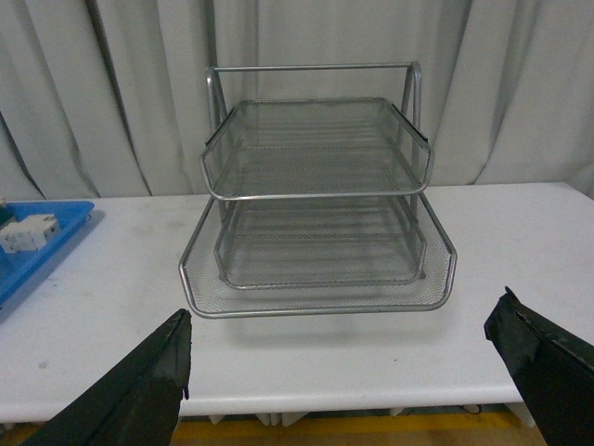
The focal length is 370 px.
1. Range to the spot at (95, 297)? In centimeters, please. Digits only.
50.7
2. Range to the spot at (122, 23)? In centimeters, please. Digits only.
57.7
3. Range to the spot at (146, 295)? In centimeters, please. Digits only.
51.0
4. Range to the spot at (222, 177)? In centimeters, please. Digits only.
46.4
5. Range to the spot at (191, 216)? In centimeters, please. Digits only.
69.6
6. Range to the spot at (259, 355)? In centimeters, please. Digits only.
42.0
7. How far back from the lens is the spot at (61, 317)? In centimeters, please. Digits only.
47.7
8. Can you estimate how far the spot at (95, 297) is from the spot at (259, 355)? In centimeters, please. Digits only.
25.7
